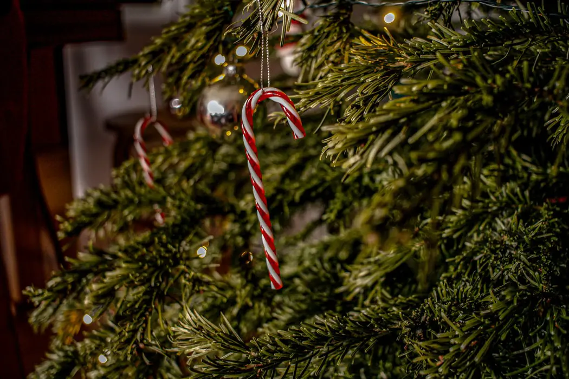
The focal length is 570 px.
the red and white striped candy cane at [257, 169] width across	4.1 cm.
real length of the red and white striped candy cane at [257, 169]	12.8 cm.
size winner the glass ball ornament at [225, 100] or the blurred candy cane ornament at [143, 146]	The blurred candy cane ornament.
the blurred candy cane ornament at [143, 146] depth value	52.3 cm.
